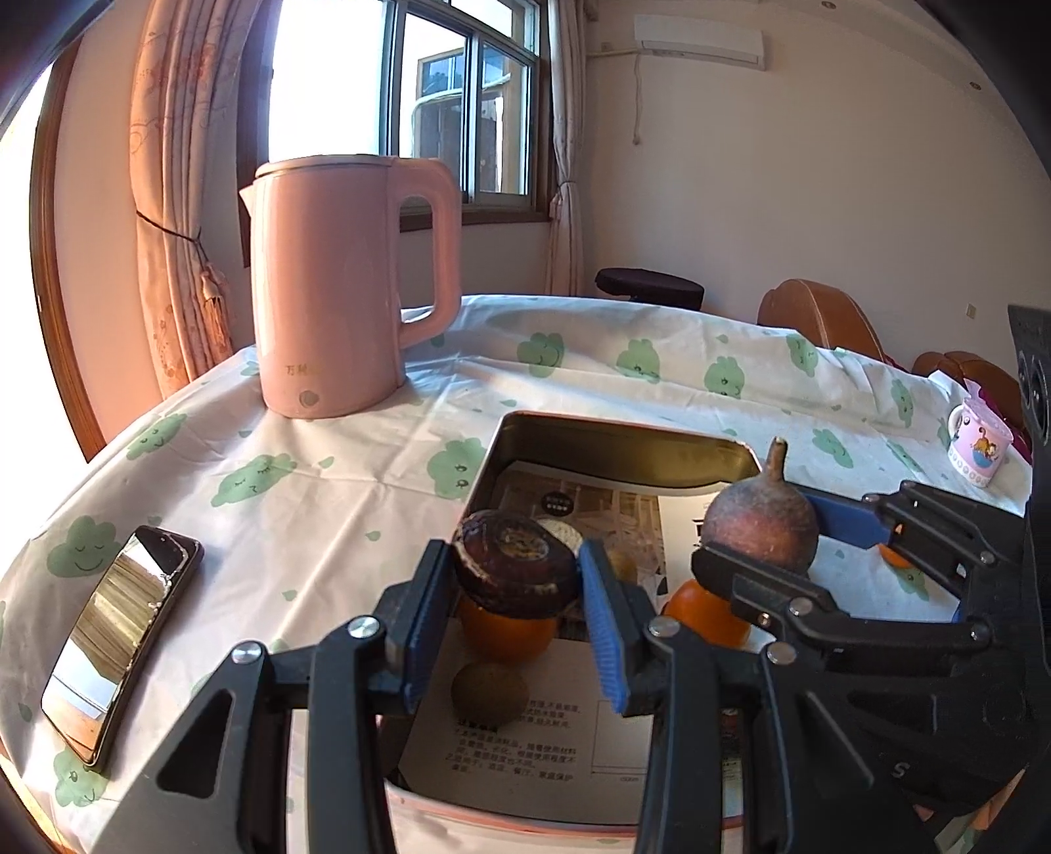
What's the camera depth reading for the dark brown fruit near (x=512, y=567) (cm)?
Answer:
10.8 cm
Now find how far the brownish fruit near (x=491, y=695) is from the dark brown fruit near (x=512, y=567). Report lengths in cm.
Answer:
5.3 cm
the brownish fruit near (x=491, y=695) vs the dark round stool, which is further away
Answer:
the dark round stool
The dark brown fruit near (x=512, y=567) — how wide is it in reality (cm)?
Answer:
3.4 cm
